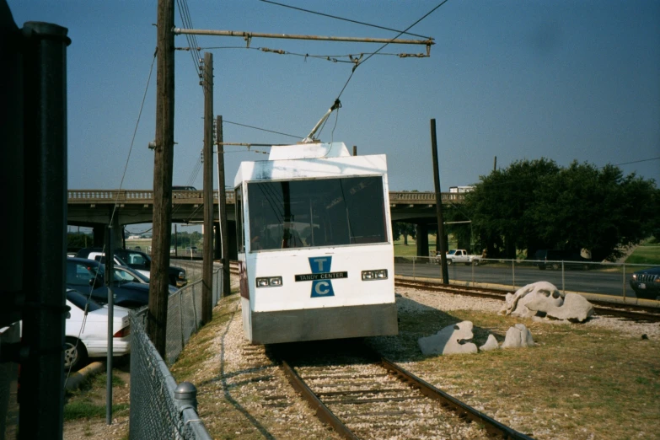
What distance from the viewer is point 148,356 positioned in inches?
165

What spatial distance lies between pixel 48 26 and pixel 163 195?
8.31 meters

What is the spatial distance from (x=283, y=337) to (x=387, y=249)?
2.19 m

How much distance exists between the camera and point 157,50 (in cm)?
1044

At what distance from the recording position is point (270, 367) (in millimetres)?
10664

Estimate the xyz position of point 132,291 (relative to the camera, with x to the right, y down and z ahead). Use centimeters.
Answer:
(-506, 183, 1616)

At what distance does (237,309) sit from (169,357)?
8.50 m

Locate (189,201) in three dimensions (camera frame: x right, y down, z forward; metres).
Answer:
(-12.86, -1.73, 57.50)

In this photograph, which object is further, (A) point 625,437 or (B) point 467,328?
(B) point 467,328

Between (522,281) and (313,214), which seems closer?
(313,214)

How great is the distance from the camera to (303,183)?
34.4 feet

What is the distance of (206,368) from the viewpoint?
35.0 ft

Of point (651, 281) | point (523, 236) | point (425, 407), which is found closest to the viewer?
point (425, 407)

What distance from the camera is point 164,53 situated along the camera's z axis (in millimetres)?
10289

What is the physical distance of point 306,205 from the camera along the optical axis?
34.2 feet

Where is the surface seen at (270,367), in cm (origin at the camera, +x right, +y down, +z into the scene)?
(-101, 249, 1059)

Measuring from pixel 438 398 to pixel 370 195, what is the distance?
154 inches

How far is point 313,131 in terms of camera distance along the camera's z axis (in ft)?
43.2

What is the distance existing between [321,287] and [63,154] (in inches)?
322

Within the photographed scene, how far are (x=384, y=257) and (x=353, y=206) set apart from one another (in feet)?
3.23

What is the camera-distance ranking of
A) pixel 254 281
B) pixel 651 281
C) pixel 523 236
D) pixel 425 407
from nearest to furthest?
pixel 425 407 → pixel 254 281 → pixel 651 281 → pixel 523 236

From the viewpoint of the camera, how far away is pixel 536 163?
6191 cm
